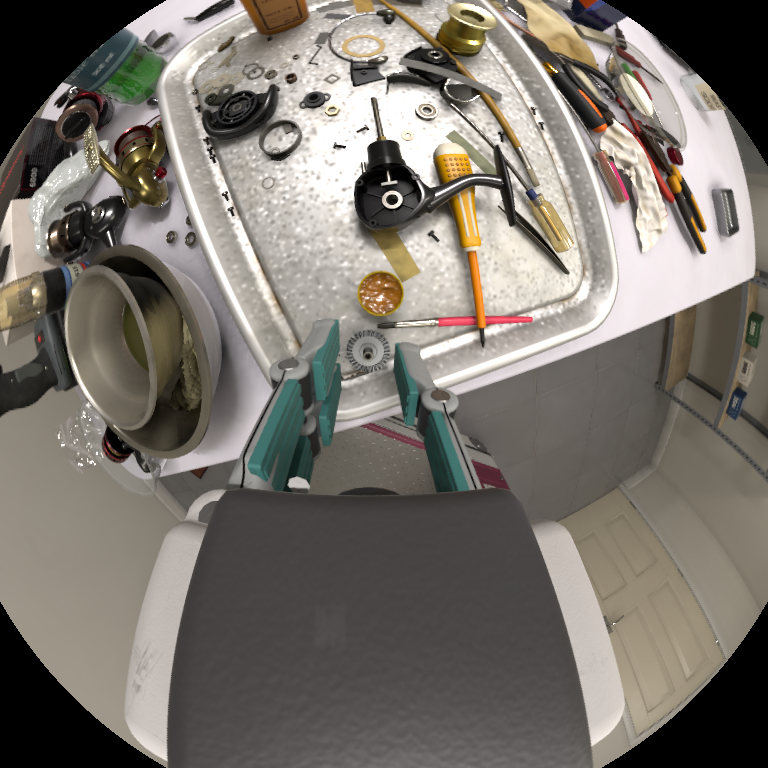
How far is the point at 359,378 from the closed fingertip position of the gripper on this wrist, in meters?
0.072

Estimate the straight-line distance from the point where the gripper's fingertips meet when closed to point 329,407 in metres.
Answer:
0.028

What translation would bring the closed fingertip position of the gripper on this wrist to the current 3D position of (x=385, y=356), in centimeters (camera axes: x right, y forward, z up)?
(0.9, 4.6, 1.3)

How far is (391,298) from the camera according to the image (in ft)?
0.556

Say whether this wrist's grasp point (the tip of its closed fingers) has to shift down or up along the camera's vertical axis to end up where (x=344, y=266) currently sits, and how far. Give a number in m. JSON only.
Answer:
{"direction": "up", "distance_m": 0.074}

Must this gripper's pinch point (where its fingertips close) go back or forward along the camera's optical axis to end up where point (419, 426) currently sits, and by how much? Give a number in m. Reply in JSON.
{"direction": "back", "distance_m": 0.027}

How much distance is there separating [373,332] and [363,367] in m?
0.025

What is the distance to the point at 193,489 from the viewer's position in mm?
1271

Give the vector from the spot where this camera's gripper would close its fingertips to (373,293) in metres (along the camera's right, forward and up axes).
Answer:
(0.002, 0.036, 0.054)

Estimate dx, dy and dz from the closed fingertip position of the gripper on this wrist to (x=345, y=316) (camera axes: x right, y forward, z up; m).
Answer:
(-0.019, 0.050, 0.042)

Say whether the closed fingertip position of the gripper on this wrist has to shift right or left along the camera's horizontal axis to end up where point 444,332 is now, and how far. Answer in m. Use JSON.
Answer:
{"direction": "right", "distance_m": 0.053}

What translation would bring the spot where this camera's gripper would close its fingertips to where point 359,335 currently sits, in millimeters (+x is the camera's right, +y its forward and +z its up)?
(-8, 39, 26)

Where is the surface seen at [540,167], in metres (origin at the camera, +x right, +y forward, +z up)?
(0.123, 0.134, 0.170)

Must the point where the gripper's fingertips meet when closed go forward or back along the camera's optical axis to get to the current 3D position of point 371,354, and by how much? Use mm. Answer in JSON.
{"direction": "forward", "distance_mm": 35}

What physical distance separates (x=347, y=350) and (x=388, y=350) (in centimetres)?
2.7

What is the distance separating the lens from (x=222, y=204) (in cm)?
13.6

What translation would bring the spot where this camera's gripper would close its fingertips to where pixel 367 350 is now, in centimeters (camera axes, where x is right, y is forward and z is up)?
(-0.2, 3.6, 1.6)

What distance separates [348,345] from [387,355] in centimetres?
2.7

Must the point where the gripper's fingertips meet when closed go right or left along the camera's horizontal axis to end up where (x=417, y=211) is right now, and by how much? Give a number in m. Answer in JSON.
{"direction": "right", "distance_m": 0.028}

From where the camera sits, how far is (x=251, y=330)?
16.4 cm
